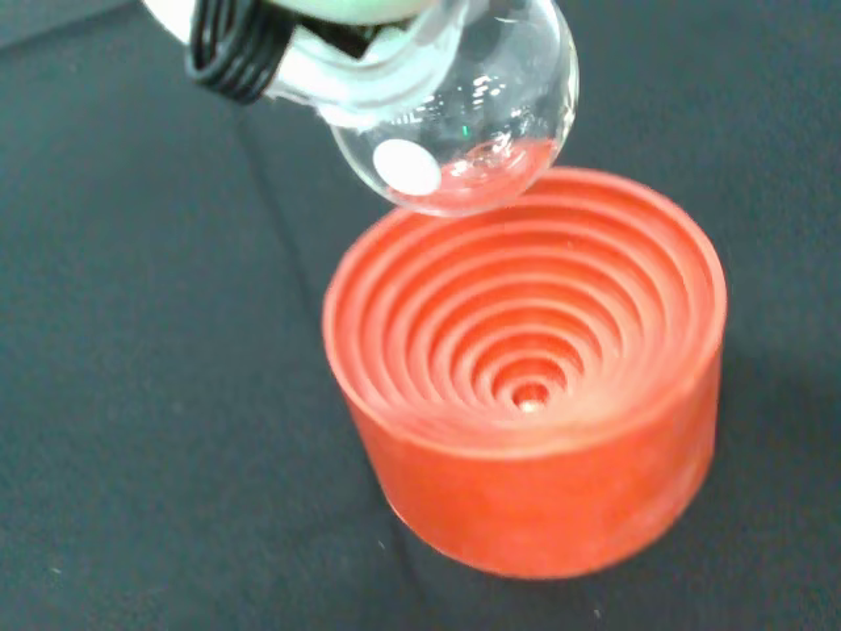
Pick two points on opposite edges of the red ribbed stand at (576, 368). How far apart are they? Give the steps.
True size ≈ 8.4 cm
Edge pixels: (356, 425), (721, 332)
Size in pixels = √((721 − 356)² + (425 − 332)²) = 377 px
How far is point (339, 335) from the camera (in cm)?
19.6
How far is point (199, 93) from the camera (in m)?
0.382
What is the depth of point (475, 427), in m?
0.180
